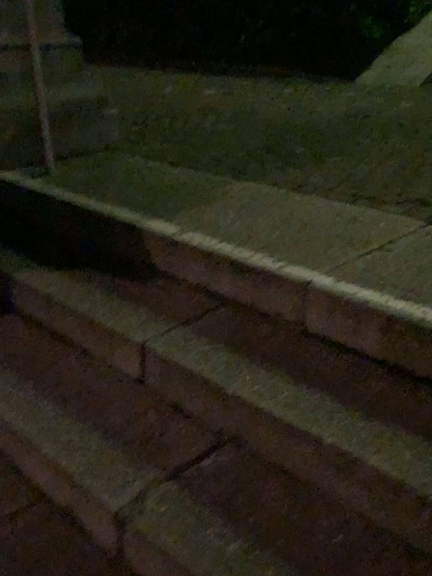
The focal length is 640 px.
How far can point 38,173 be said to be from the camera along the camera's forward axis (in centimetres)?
279

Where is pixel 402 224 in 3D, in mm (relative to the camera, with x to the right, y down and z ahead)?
(583, -198, 2009)

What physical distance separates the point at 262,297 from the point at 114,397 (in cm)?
48

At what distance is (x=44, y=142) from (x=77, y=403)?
5.14ft

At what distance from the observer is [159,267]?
2016mm

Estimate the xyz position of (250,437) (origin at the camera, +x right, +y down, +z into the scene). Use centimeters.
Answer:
(8, 34, 147)

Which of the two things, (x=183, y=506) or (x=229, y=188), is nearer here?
(x=183, y=506)

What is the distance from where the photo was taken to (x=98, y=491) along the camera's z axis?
145cm

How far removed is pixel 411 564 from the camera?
117 centimetres

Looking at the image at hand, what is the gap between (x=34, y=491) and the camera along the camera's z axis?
1.62m

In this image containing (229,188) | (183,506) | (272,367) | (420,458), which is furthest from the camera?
(229,188)

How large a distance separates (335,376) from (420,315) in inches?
9.5

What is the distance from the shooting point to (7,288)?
2.20 meters

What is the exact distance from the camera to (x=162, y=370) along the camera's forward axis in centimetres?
169

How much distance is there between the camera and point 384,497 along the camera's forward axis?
126 centimetres

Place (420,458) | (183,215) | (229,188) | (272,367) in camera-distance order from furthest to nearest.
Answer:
(229,188)
(183,215)
(272,367)
(420,458)

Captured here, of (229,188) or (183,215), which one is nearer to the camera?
(183,215)

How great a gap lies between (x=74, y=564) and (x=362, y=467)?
2.16ft

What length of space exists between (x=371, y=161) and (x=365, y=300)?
1422mm

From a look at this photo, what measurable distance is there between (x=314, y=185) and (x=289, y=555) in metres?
1.58

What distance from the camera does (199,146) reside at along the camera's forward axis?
10.3 ft

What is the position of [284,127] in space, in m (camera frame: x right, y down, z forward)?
(0.37, -0.87, 3.46)

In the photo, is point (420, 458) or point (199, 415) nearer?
point (420, 458)
